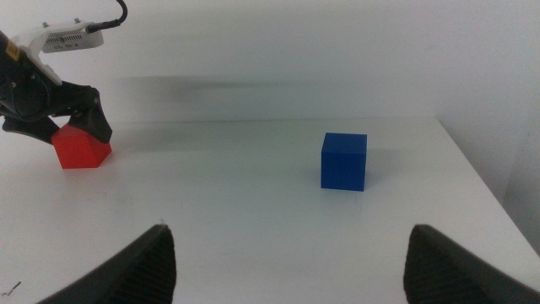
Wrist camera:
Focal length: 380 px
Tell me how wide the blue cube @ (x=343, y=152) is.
approx. 4.9 centimeters

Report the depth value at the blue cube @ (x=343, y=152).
approx. 42.6 centimeters

